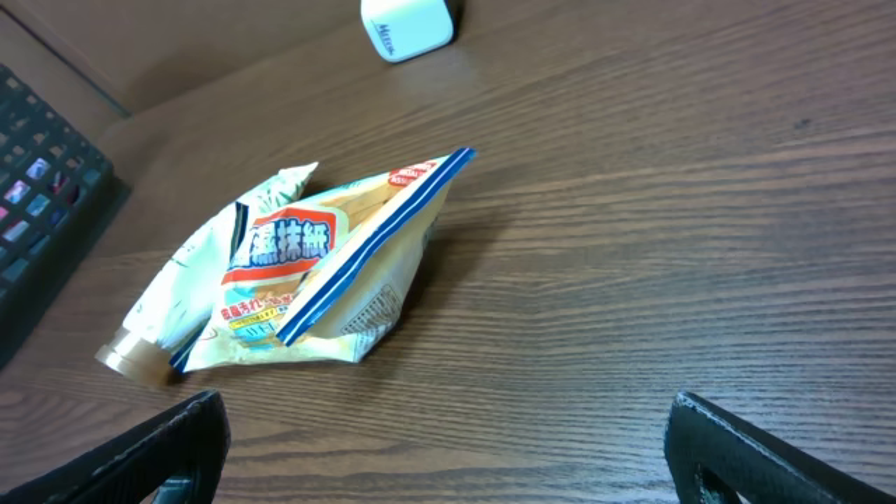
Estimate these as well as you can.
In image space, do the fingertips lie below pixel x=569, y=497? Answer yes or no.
No.
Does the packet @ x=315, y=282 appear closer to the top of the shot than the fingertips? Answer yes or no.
Yes.
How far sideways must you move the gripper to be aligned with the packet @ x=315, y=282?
To line the gripper up with the packet @ x=315, y=282, it needs to move 6.3 cm left.
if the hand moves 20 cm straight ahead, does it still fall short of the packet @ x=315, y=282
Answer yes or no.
no
